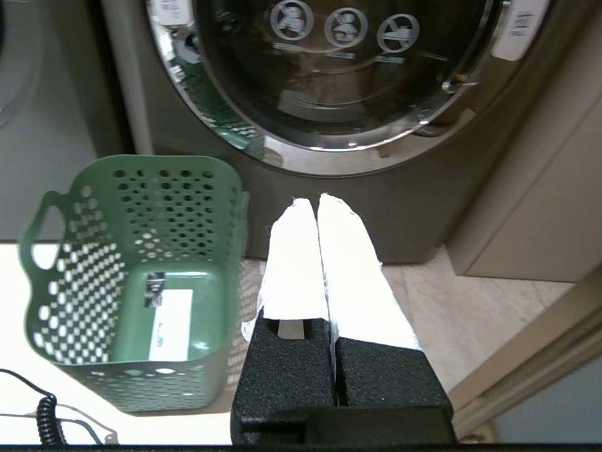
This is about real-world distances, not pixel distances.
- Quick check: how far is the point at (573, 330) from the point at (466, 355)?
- 37.0 centimetres
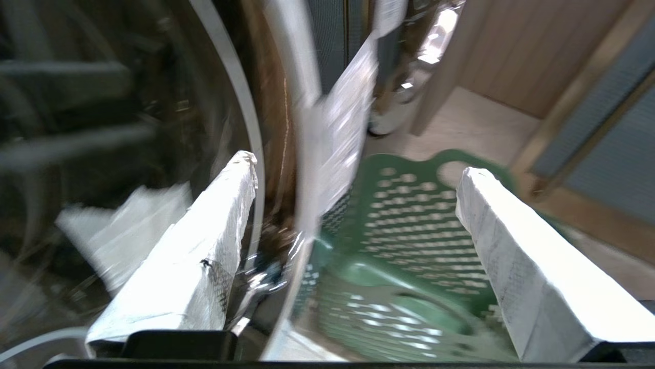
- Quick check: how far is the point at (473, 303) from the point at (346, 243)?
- 28.3 centimetres
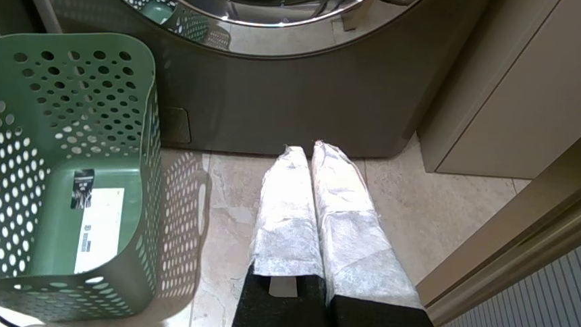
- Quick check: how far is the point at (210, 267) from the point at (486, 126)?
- 56.6 centimetres
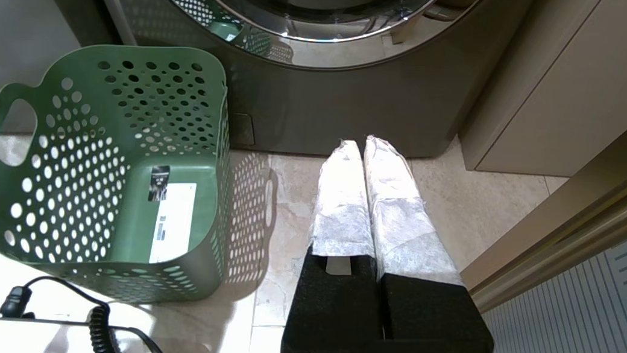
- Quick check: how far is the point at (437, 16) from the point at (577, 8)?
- 20.5 centimetres
